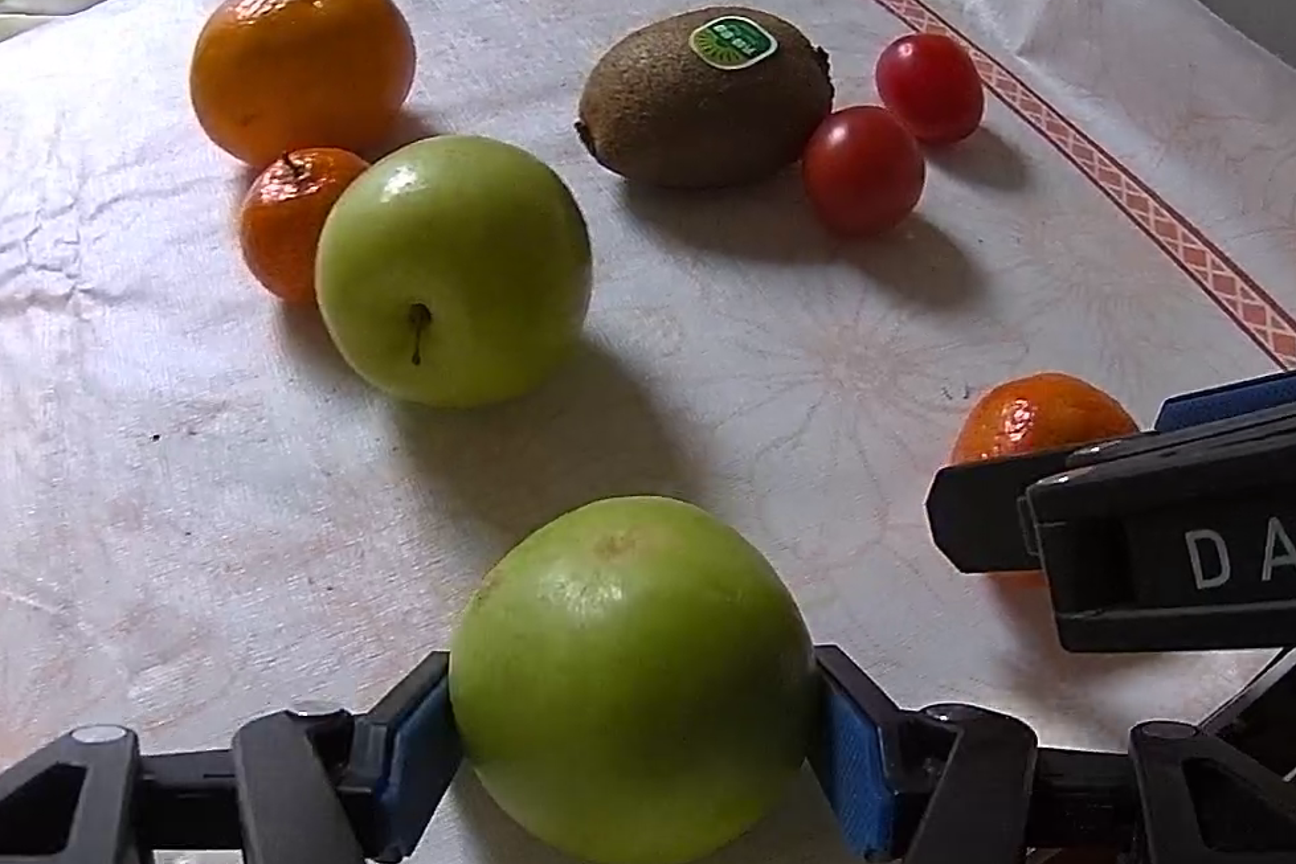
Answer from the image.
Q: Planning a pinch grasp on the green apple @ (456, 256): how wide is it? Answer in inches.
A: 2.0 in
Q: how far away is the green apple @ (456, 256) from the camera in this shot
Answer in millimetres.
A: 171 mm
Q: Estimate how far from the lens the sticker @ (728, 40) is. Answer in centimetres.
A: 22.6 cm
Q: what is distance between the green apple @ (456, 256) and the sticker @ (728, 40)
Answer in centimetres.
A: 10.2 cm
